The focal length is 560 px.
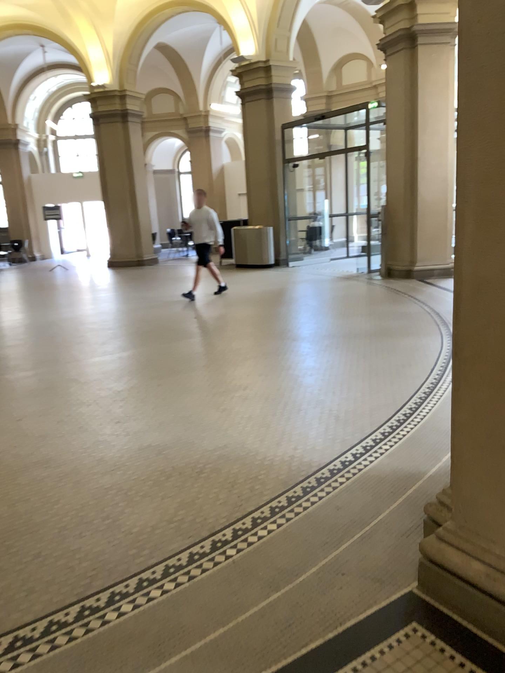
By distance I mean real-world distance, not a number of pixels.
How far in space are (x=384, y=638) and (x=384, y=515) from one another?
780mm

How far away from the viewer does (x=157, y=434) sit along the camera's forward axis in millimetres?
3801

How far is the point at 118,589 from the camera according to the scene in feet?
7.31

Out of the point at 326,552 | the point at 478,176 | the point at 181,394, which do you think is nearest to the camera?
the point at 478,176

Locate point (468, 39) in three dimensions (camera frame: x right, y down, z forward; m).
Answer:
(0.64, -0.88, 1.67)

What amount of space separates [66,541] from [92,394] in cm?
220

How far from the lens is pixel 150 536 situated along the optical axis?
2.58m

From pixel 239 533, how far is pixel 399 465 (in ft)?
3.47

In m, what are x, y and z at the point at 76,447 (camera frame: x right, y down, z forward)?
(-1.15, 0.73, 3.64)

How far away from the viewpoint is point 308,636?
1.93m

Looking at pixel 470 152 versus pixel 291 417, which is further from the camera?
pixel 291 417

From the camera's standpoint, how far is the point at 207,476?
315cm

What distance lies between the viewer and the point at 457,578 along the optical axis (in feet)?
6.44

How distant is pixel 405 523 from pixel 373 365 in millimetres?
2410

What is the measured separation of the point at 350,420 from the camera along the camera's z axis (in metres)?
3.81

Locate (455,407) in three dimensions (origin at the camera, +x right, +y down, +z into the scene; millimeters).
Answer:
(693, 251, 1939)

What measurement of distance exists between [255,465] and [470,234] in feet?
6.37

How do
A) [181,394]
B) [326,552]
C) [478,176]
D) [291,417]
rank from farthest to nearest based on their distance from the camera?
[181,394] > [291,417] > [326,552] > [478,176]

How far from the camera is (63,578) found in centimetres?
232

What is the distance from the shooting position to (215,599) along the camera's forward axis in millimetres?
2135

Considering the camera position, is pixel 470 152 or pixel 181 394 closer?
pixel 470 152

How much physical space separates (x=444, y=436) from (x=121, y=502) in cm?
195
